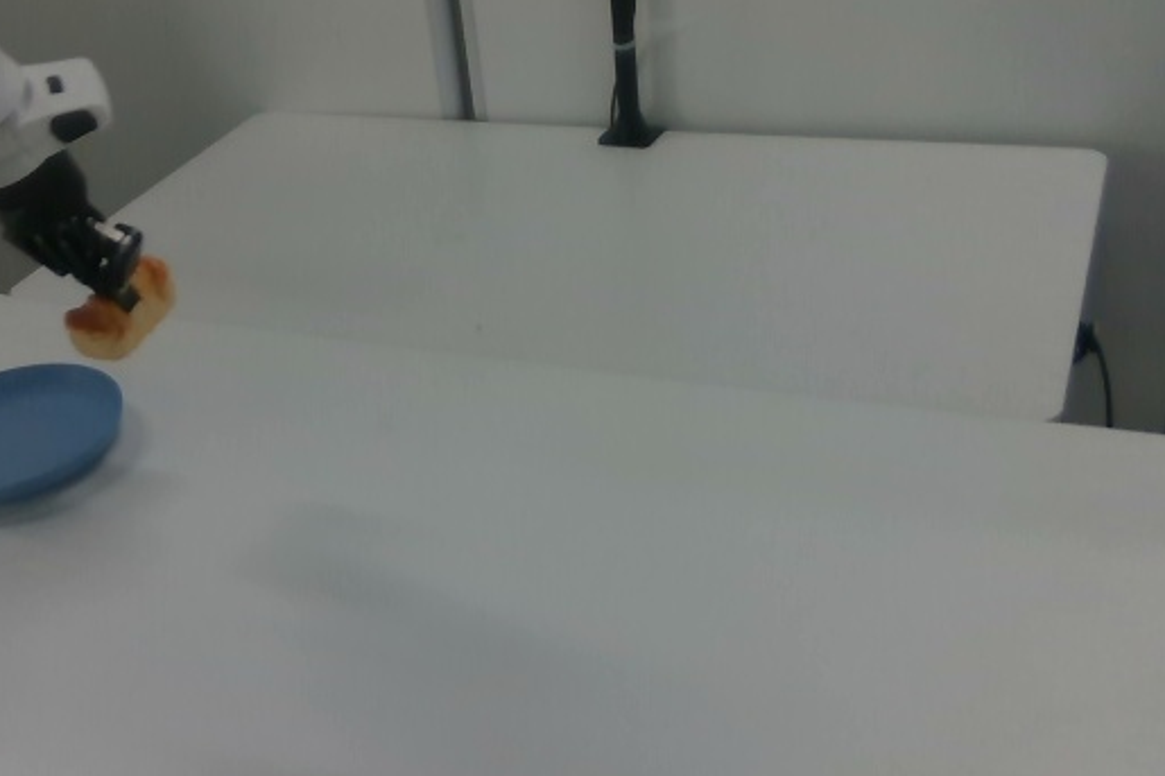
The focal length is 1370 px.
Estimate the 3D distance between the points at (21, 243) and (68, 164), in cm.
11.3
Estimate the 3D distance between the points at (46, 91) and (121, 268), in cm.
15.3
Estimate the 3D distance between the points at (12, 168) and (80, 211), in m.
0.074
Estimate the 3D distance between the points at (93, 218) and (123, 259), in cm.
3.8
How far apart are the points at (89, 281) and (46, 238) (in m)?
0.065
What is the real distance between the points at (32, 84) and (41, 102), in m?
0.023
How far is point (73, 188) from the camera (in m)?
1.040
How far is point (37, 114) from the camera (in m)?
0.975
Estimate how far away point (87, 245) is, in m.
1.077
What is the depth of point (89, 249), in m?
1.083
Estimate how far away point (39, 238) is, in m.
1.080
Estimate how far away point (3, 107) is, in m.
0.959
